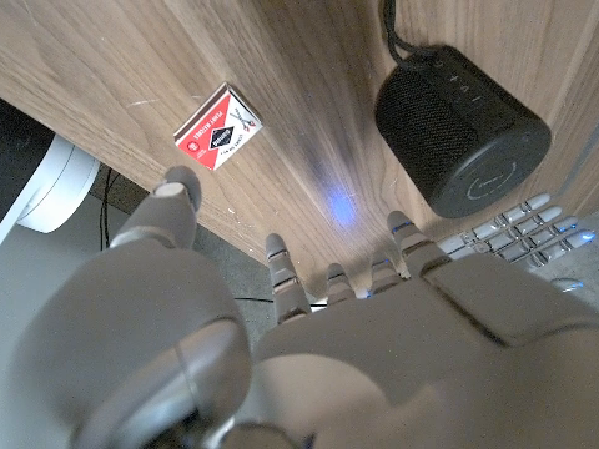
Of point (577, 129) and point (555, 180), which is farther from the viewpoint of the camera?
point (555, 180)

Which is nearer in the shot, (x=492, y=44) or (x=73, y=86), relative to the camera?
(x=73, y=86)

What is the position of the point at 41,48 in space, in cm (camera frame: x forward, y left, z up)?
(14.9, 13.6, 8.5)

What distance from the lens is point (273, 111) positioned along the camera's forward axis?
214mm

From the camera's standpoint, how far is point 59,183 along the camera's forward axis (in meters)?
0.380

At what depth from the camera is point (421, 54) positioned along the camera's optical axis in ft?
0.598

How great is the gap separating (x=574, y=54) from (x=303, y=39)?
26.8 cm

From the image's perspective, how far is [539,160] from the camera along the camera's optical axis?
0.607ft

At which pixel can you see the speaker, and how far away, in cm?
[463,131], 16.8 cm

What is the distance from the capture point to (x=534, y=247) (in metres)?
0.359

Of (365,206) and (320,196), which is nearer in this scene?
(320,196)

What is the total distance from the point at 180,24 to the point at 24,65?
85 millimetres

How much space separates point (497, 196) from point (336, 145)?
13.3cm

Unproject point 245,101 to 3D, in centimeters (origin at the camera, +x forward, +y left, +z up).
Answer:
(20.2, 3.9, 8.1)

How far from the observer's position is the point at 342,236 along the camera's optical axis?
38.4 centimetres

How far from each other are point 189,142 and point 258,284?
0.865 meters

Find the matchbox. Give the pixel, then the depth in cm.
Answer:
(219,129), 19.6 cm

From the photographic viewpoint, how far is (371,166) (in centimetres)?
29.5

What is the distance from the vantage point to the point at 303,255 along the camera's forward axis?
0.392 metres
